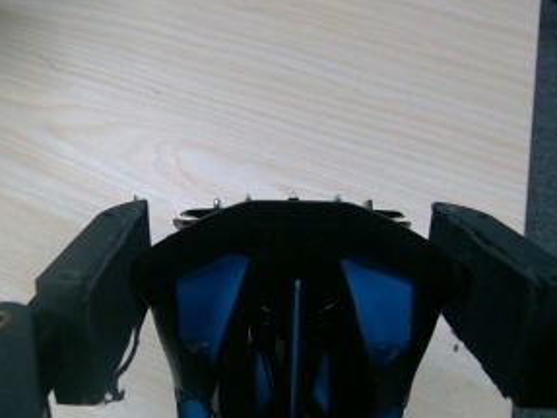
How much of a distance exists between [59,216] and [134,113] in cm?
8.7

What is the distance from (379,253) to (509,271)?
0.021 m

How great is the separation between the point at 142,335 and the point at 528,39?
0.362 meters

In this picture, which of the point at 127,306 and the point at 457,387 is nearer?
the point at 127,306

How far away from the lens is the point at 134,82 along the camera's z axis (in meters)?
0.296

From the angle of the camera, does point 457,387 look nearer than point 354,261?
No

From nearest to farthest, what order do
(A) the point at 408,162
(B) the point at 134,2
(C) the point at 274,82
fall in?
(A) the point at 408,162
(C) the point at 274,82
(B) the point at 134,2

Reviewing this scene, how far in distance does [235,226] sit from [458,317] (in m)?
0.050

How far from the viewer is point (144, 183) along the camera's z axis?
254 millimetres

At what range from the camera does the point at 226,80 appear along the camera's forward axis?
0.993 feet

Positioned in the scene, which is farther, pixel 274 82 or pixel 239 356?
pixel 274 82

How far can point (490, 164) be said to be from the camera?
28.0cm

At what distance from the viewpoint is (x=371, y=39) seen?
336mm

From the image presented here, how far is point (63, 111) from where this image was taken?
278 mm

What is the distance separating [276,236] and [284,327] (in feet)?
0.059

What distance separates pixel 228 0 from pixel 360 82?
0.138 m

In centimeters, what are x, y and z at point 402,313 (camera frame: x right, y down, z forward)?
(2.2, 1.9, 7.8)

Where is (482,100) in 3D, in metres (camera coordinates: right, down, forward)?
(0.145, -0.078, 0.309)

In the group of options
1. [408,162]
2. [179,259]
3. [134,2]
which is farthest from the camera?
[134,2]

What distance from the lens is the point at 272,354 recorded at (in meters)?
0.081

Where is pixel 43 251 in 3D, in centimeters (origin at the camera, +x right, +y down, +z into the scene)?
(-13.1, 2.4, 22.7)

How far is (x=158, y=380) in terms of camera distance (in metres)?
0.199

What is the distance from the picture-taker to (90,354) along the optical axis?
65 mm
